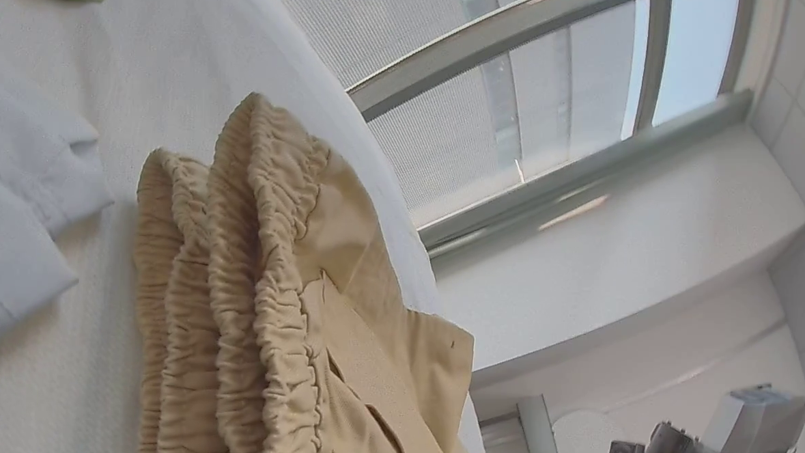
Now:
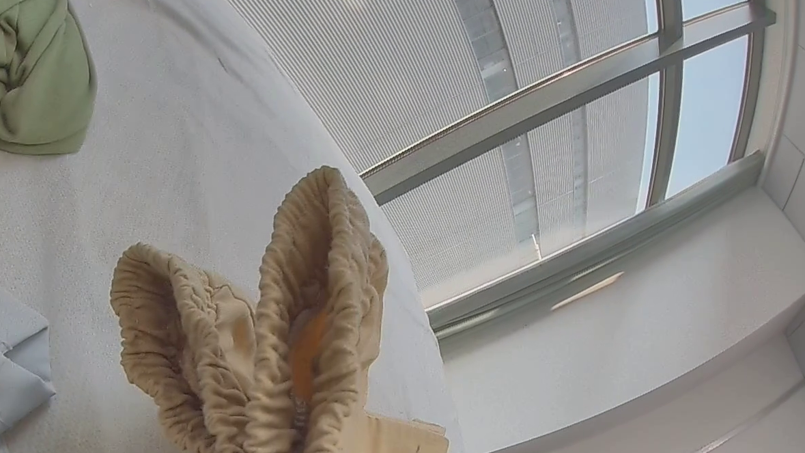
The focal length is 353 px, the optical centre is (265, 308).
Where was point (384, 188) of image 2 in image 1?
[367, 106]
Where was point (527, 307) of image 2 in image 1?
[511, 228]
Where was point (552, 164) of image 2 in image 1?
[535, 88]
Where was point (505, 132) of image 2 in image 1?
[487, 50]
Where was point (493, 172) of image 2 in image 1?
[474, 93]
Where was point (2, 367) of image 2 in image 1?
[63, 153]
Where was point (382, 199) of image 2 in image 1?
[366, 116]
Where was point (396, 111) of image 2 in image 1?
[377, 28]
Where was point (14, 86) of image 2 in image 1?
out of view
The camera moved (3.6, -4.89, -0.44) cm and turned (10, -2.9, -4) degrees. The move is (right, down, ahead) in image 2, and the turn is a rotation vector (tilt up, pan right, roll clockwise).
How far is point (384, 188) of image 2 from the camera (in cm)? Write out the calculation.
Same point in image 1: (367, 106)
Lens distortion: too large to triangulate
Depth ≈ 137.6 cm
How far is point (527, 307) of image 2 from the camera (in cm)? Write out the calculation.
Same point in image 1: (511, 228)
Lens distortion: too large to triangulate
Depth ≈ 176.3 cm
